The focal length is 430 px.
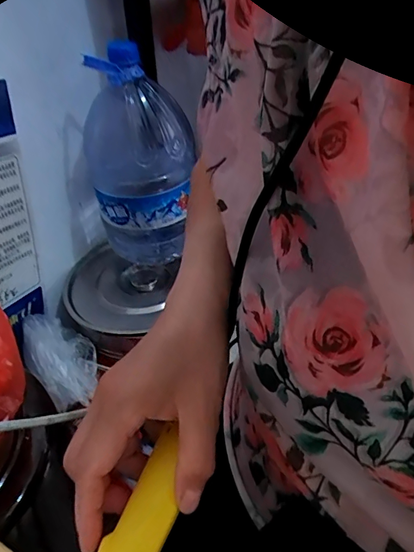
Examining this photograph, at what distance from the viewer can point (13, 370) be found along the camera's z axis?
496 mm

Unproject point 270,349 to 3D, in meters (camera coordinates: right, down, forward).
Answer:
(0.037, 0.042, 0.248)

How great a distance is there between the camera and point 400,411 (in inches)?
8.49

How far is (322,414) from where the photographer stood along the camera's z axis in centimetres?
23.1

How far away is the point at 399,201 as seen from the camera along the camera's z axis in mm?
168

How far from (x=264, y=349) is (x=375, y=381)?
0.063m

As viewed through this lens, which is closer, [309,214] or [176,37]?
[309,214]

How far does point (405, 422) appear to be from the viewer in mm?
216

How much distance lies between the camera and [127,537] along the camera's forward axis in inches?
9.81

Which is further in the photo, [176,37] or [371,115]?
[176,37]

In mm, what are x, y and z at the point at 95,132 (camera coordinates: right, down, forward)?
(-223, -285, 857)

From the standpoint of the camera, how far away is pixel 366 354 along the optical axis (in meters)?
0.220

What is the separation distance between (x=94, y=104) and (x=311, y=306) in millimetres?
756

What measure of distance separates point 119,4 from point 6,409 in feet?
2.486

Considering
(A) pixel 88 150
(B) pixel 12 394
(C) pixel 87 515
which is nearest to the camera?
(C) pixel 87 515

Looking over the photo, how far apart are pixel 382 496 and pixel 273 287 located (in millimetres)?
132

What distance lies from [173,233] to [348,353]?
754mm

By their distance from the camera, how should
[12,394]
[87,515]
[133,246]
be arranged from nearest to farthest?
1. [87,515]
2. [12,394]
3. [133,246]

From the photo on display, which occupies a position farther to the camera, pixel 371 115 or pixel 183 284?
pixel 183 284

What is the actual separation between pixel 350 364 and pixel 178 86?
1.031 meters

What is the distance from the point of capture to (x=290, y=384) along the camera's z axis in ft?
0.785

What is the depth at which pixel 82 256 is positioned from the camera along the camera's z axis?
102.1 cm

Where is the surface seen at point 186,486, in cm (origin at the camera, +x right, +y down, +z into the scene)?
(-1.2, 12.5, 25.6)
